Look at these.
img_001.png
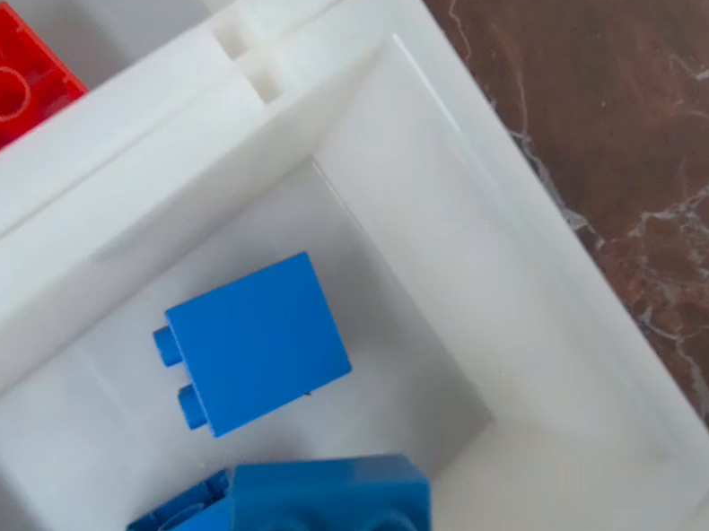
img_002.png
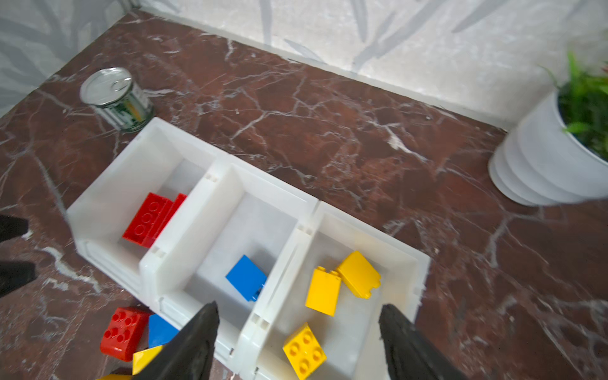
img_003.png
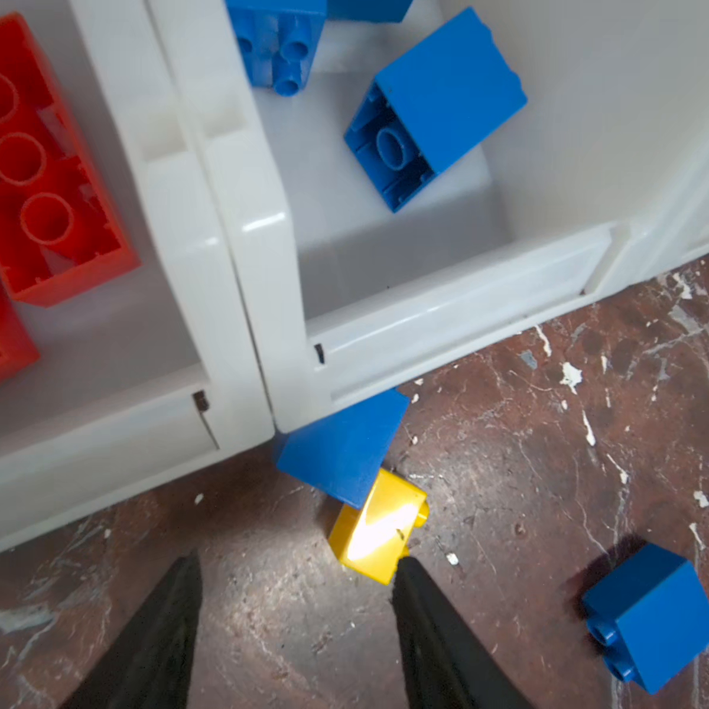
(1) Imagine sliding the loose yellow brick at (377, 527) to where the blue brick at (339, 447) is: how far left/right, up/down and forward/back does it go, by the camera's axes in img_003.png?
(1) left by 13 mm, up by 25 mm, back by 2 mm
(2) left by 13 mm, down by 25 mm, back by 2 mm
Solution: (1)
